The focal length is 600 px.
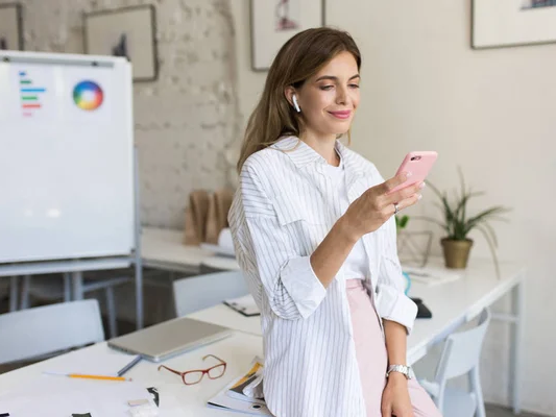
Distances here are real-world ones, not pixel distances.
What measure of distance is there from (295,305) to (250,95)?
2197mm

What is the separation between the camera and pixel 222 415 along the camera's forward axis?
123cm

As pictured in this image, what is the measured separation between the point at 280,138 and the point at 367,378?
56cm

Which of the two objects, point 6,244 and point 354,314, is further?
point 6,244

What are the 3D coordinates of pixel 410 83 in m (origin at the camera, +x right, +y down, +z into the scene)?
(0.59, -0.56, 2.68)

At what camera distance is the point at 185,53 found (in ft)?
11.6

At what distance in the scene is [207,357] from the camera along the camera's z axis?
156cm

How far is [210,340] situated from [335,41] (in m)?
0.87

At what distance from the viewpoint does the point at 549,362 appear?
249 cm

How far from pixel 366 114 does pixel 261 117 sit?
1506mm

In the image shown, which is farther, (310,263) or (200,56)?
(200,56)

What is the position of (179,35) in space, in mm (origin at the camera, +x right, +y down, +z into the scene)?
(-574, -1012, 3525)

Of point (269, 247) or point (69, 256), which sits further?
point (69, 256)

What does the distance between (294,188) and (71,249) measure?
1.76 meters

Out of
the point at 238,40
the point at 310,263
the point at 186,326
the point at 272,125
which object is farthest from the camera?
the point at 238,40

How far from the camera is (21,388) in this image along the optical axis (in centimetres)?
136

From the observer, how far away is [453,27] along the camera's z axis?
2.54m

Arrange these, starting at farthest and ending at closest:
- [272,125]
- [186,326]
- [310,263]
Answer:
[186,326] > [272,125] > [310,263]

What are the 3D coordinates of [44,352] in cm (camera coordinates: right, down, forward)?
(-68, 42, 175)

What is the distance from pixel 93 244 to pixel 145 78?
4.45ft

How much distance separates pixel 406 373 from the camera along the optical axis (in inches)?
51.0

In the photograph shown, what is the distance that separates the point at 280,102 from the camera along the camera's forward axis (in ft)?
4.41

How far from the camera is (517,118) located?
8.05ft
